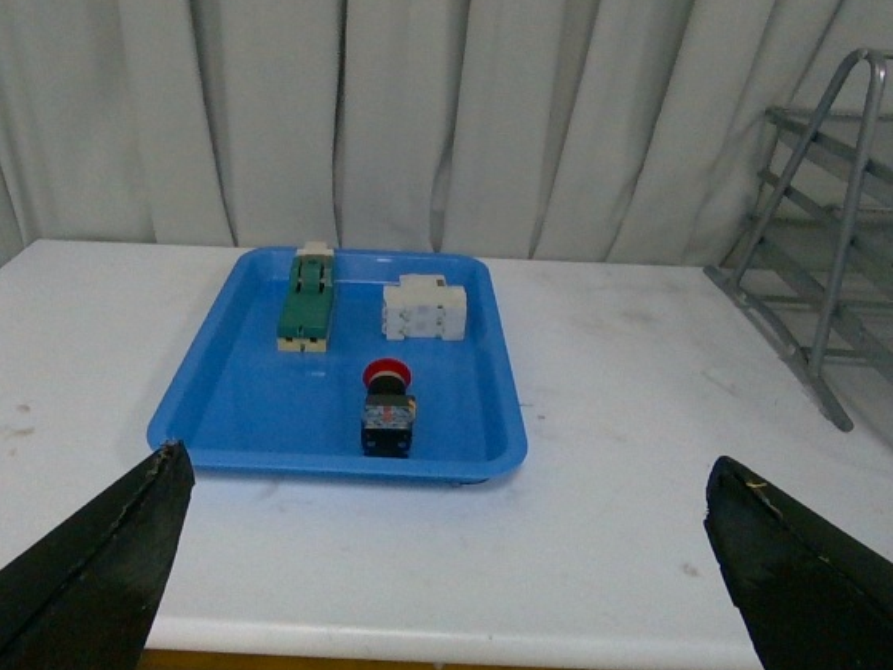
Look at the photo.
would 200mm of forward travel leave the gripper short of the button located at (x=390, y=402) Answer: yep
Where is the blue tray located at (x=254, y=395) left-right relative to the gripper fingers, and how far? Measure in mm. Answer: 113mm left
Still short of the blue tray located at (x=254, y=395) after the jaws advance 590mm straight ahead? Answer: nope
